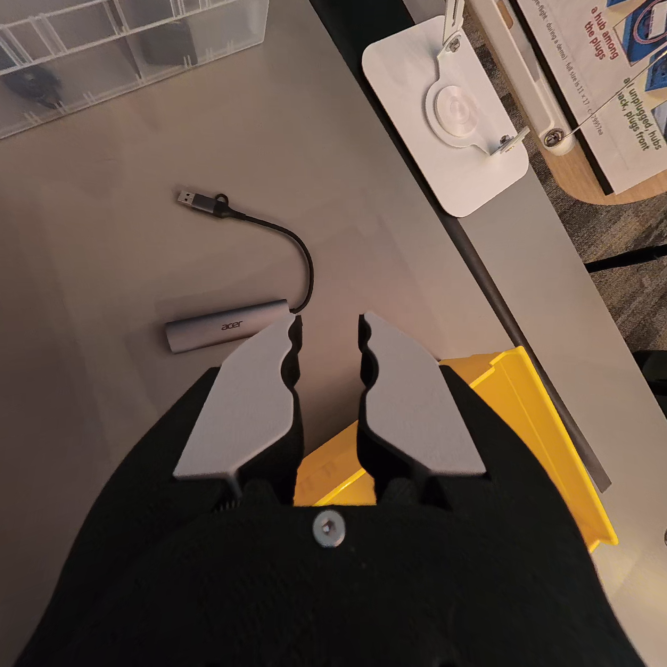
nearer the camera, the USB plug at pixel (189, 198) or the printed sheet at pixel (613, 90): The printed sheet
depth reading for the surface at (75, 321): 0.238 m
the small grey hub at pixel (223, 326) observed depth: 0.256 m
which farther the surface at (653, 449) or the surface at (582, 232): The surface at (582, 232)
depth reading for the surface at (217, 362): 0.268 m
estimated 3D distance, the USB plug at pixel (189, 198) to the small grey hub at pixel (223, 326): 0.124 m
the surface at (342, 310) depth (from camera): 0.305 m
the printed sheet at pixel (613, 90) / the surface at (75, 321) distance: 0.440 m
